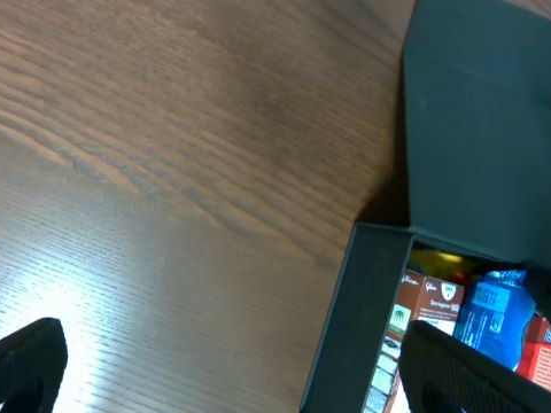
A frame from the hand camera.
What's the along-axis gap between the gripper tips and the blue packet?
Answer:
Still 13.8 centimetres.
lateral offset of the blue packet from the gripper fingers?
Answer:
I'd say 19.6 centimetres to the right.
